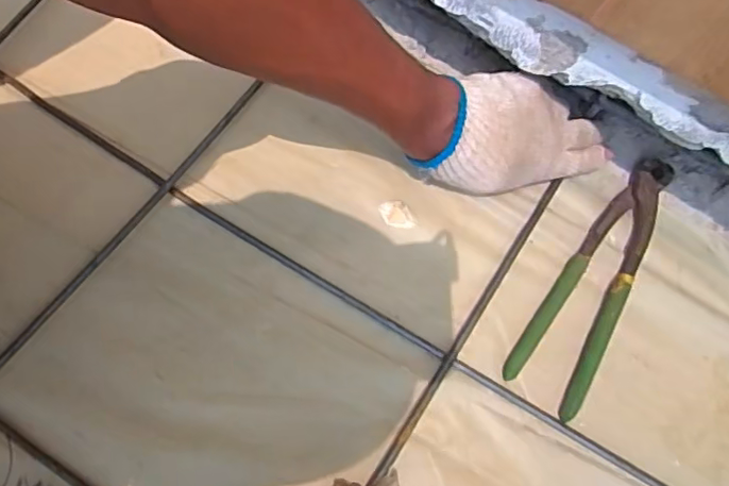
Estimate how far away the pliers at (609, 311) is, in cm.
47.3
